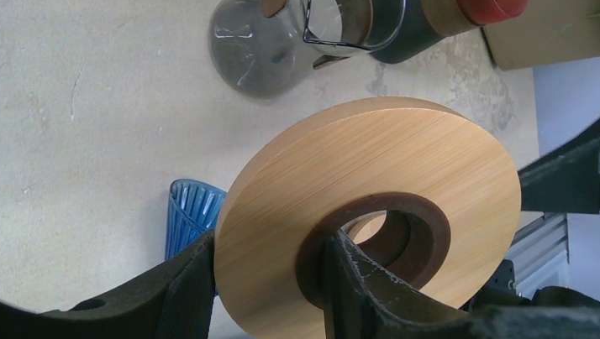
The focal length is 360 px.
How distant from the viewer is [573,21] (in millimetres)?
407

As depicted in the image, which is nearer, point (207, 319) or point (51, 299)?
point (207, 319)

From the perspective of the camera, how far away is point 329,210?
0.400ft

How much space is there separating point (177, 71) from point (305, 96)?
11.8cm

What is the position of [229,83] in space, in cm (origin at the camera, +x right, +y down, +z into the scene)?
(-5.8, -7.1, 29.8)

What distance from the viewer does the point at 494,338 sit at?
3.5cm

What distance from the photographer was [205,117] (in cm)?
28.7

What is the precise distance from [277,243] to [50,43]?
214 millimetres

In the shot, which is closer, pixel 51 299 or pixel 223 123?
pixel 51 299

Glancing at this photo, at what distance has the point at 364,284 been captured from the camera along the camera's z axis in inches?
3.42

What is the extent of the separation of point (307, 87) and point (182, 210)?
0.161 meters

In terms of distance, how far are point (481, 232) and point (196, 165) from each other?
211 millimetres

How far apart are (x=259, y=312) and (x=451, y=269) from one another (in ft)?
0.264

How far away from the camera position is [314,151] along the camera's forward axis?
4.40 inches

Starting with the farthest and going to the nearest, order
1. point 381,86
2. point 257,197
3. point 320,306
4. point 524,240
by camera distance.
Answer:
point 524,240
point 381,86
point 320,306
point 257,197

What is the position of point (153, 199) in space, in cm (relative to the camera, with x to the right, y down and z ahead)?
(-10.9, 2.2, 26.6)

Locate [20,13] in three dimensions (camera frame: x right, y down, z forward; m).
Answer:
(-0.173, -0.097, 0.220)

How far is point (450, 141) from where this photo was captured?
11.7 cm

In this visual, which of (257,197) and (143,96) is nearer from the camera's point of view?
(257,197)

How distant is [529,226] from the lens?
58.9 centimetres

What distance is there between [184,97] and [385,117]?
207mm

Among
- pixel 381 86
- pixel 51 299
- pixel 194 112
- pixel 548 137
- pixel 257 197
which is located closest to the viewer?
pixel 257 197

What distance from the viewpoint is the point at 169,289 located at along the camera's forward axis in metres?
0.082
